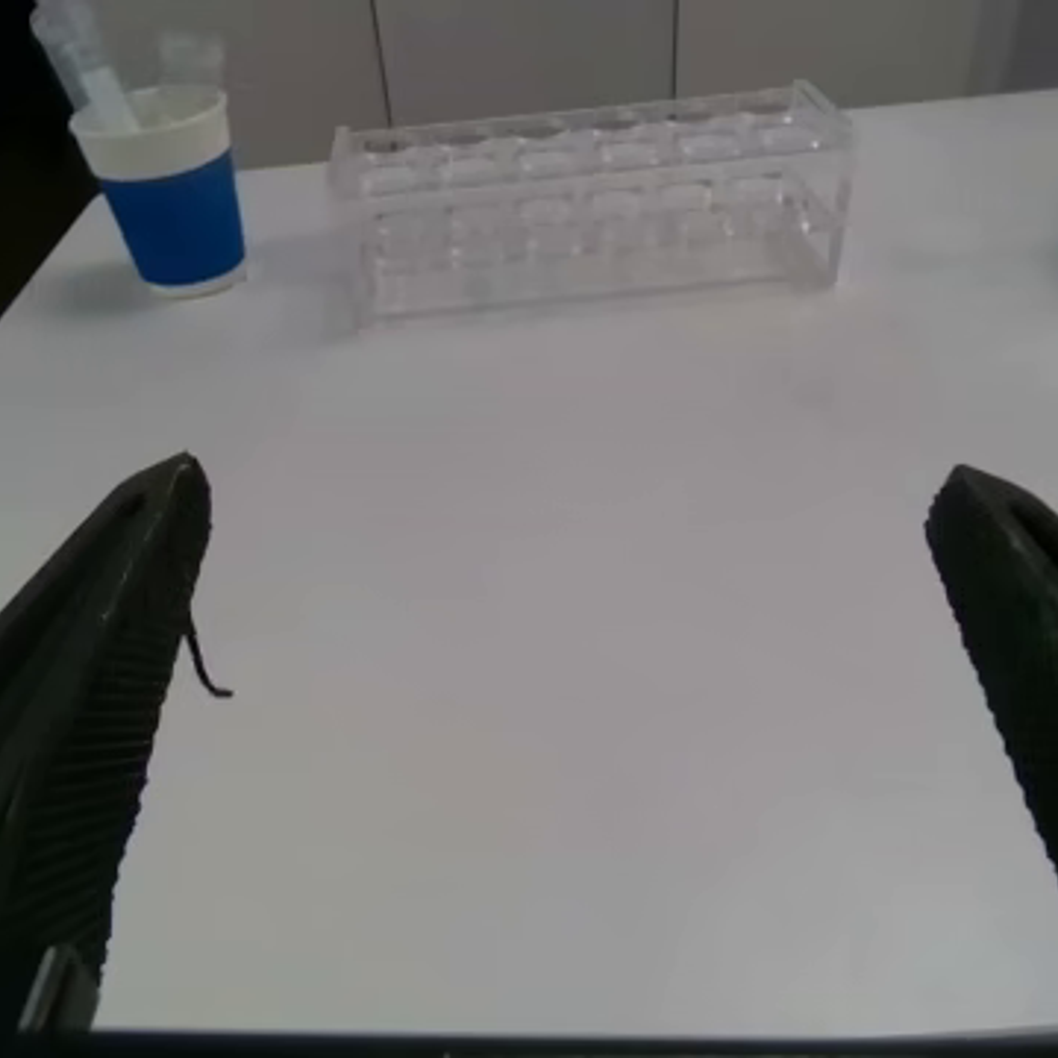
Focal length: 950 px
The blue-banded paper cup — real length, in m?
0.101
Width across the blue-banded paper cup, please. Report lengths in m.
0.062
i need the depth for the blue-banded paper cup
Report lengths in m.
0.459
